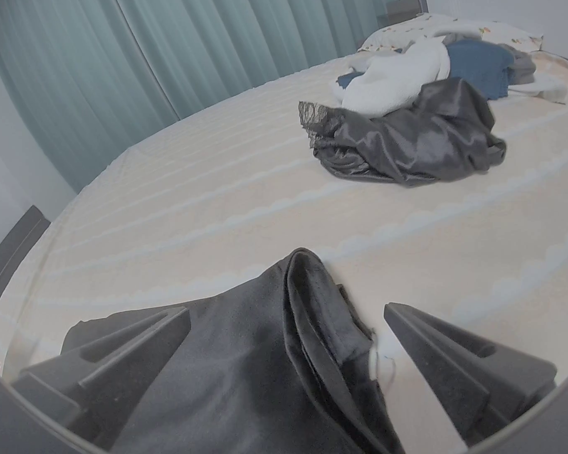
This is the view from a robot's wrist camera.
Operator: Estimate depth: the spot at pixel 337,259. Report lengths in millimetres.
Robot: Looks like 163 millimetres.
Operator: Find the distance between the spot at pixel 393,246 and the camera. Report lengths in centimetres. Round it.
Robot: Its depth is about 15 centimetres.
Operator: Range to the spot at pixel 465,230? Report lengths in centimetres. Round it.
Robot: I'd say 14 centimetres.
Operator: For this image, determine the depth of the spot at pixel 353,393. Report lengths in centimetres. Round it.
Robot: Around 10 centimetres.
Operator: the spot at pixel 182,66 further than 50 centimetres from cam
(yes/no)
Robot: Yes
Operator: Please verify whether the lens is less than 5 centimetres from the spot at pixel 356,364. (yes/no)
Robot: No
